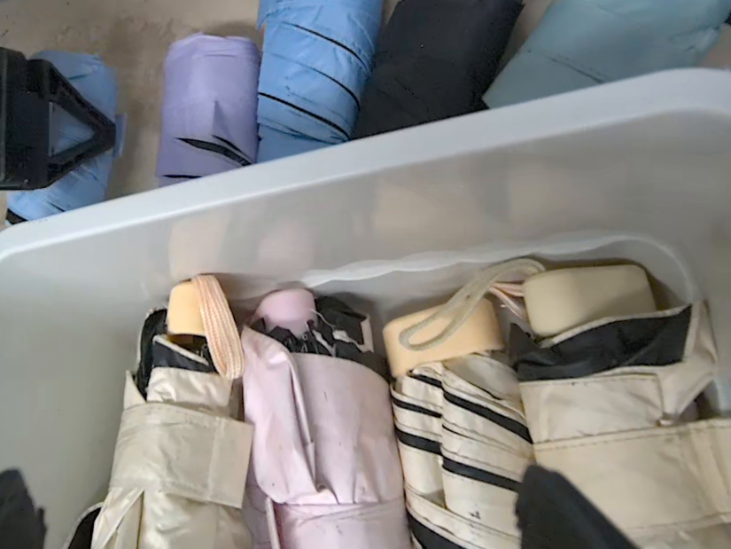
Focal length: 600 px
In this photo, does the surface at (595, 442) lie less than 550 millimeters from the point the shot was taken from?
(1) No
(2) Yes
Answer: 2
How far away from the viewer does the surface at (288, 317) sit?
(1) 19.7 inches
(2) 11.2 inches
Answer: 2
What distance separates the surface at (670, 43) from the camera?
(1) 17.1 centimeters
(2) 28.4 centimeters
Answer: 2
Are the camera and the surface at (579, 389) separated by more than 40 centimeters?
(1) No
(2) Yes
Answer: 1
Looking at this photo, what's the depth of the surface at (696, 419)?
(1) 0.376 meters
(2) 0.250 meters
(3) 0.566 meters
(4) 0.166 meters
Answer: 2
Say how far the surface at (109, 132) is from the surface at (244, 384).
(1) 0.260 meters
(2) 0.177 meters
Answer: 2
